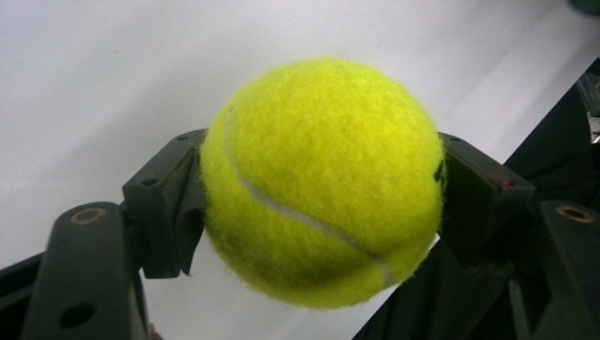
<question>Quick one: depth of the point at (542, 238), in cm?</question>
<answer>Looks like 6.7cm.</answer>
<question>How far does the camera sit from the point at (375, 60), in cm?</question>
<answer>Roughly 20.7cm.</answer>
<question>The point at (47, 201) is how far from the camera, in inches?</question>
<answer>I'd say 4.9in.</answer>
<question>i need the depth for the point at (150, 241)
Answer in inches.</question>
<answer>Roughly 3.0in.</answer>
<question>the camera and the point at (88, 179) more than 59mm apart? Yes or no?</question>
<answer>yes</answer>
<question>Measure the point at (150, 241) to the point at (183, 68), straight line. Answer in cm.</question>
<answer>Just about 10.3cm.</answer>
